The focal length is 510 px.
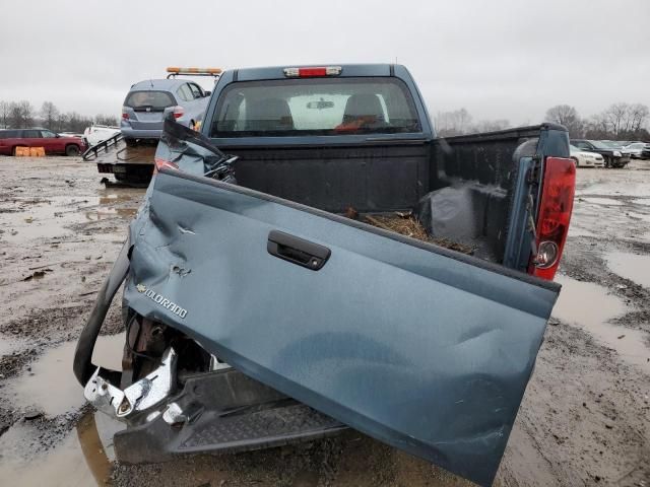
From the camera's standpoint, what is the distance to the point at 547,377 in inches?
144

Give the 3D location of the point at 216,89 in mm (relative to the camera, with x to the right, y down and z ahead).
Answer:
(-882, -1255, 4152)

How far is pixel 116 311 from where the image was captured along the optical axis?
4.62 metres

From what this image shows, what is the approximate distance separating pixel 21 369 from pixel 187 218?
242 centimetres

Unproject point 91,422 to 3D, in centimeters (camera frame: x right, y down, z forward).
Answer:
(-137, 105, 299)

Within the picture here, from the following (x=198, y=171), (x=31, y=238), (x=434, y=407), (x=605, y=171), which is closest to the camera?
(x=434, y=407)

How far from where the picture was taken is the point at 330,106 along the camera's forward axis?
4.31 metres

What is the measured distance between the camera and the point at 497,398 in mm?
1625

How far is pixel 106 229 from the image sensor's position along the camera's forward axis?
8086mm

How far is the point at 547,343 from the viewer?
4258mm

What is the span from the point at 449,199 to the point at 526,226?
122 cm

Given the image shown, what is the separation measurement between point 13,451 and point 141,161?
10.3 meters

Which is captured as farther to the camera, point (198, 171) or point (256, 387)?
point (198, 171)

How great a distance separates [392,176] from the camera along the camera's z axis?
423cm

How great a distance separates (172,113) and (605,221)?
9691 millimetres

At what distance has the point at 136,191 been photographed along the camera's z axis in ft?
42.4

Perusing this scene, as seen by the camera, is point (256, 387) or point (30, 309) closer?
point (256, 387)

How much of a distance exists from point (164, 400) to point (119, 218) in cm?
772

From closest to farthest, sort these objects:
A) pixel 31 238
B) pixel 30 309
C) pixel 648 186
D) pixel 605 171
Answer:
pixel 30 309 < pixel 31 238 < pixel 648 186 < pixel 605 171

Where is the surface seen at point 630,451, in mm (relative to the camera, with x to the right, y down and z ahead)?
(1702, 1164, 2838)

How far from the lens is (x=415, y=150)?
414cm

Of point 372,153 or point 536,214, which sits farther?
point 372,153

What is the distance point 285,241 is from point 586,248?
7176mm
